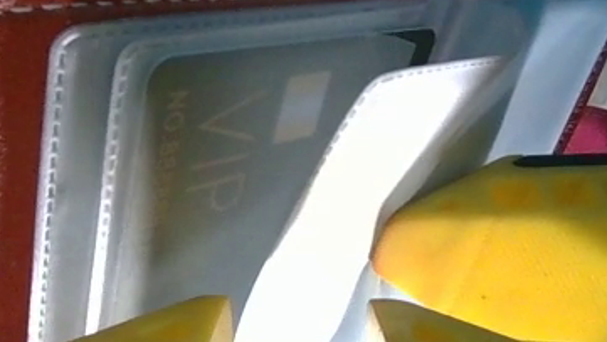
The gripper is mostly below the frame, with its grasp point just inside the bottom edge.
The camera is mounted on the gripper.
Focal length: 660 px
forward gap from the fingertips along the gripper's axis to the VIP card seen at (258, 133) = 12mm.
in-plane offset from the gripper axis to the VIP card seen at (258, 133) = Left 6mm, up 25mm.
